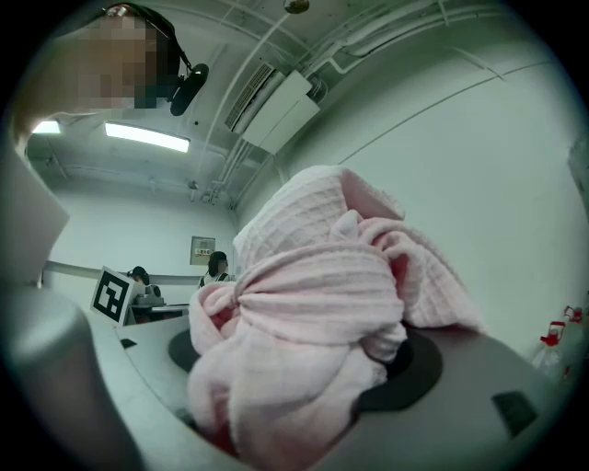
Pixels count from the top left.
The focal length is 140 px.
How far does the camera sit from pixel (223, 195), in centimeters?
269.4 cm
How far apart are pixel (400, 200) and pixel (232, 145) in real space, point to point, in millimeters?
2503 mm
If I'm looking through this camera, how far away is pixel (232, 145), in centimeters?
196.5 cm
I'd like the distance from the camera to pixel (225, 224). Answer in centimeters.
284.1 cm
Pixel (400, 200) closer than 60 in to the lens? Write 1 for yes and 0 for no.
1
